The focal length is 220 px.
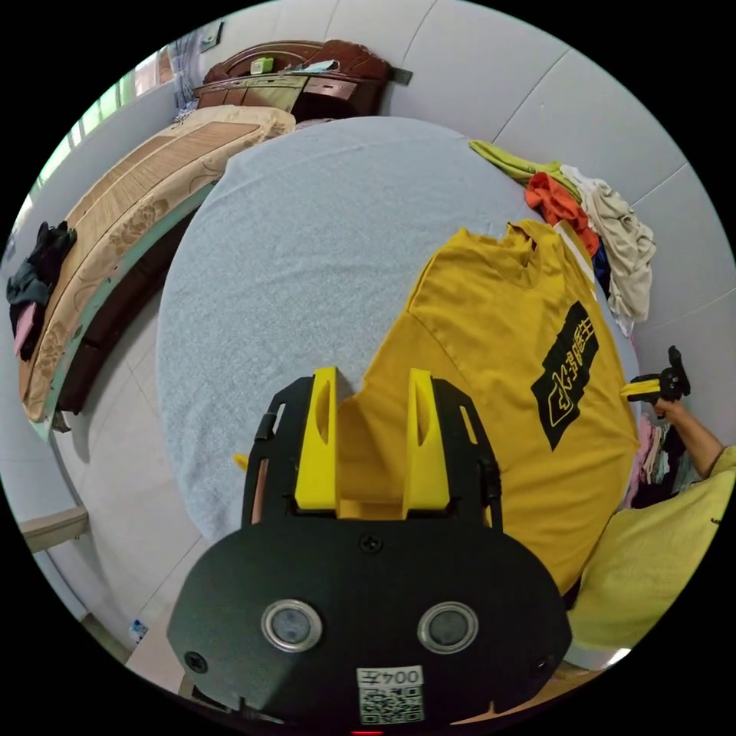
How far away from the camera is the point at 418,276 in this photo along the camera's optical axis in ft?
0.658

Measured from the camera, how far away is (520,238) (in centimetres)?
25.8

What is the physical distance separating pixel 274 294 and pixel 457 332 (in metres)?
0.175

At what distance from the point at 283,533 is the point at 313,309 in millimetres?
164

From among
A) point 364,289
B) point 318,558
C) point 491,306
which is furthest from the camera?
point 491,306

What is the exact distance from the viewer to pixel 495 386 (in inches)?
8.21

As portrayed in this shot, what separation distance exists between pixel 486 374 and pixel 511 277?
0.151 m

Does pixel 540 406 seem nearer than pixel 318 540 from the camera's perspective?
No

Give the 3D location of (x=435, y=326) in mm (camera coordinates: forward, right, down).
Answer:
(192, 59, -46)

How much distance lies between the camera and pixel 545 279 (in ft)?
0.877

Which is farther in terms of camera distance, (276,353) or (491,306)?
(491,306)

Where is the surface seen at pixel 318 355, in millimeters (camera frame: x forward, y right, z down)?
(169, -42, -16)

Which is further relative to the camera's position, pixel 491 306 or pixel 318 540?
pixel 491 306

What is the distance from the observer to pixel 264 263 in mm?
173

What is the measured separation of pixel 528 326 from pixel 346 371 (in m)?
0.238

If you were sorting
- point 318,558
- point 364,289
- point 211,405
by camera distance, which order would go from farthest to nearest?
point 364,289, point 211,405, point 318,558

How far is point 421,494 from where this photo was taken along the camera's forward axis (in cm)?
6.3

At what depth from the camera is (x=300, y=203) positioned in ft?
0.633

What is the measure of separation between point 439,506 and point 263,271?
214 mm

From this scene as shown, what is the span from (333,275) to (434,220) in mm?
164

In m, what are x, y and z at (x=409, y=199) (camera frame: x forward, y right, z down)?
(0.229, 0.051, -0.233)

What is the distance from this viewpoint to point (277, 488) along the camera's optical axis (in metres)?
0.063

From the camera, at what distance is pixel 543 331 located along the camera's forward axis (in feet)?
0.786
